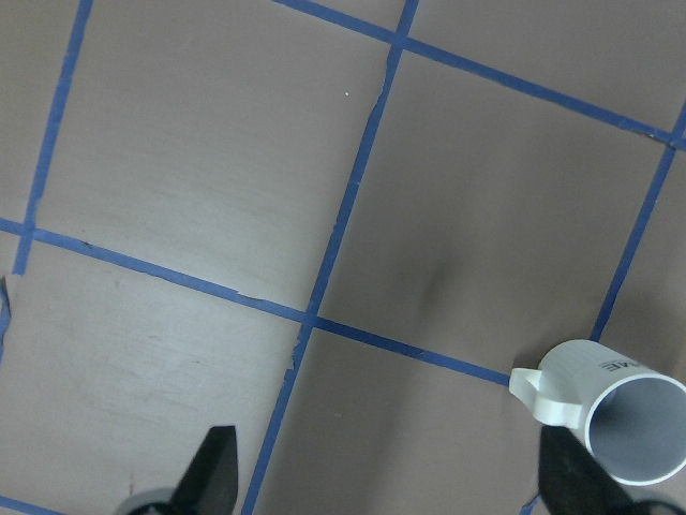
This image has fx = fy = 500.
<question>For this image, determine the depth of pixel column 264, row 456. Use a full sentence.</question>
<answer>The camera sees pixel column 264, row 456 at a depth of 43.5 cm.</answer>
